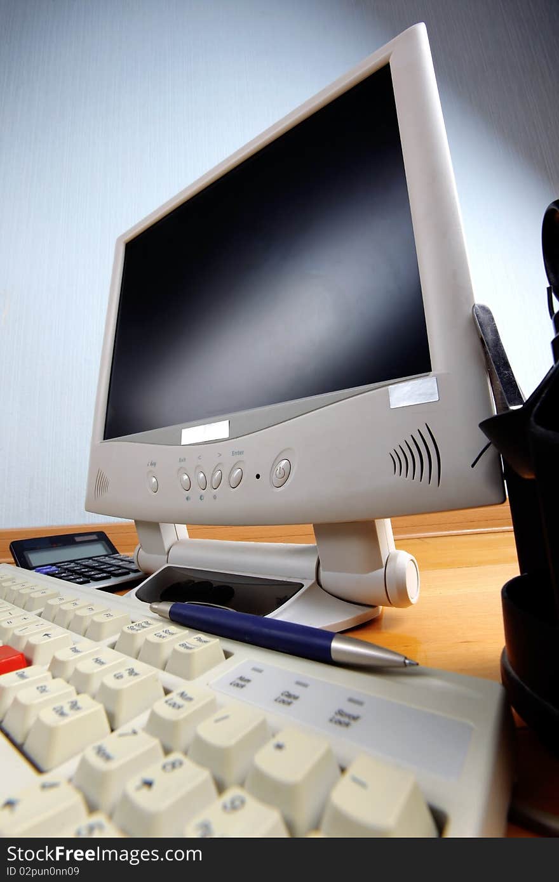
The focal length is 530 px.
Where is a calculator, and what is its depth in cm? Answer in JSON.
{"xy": [77, 560], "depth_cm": 43.7}
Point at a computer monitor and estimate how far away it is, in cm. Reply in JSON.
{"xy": [302, 346], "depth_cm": 28.2}
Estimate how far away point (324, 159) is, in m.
0.29
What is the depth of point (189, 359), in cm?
34.2
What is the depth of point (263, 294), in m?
0.30
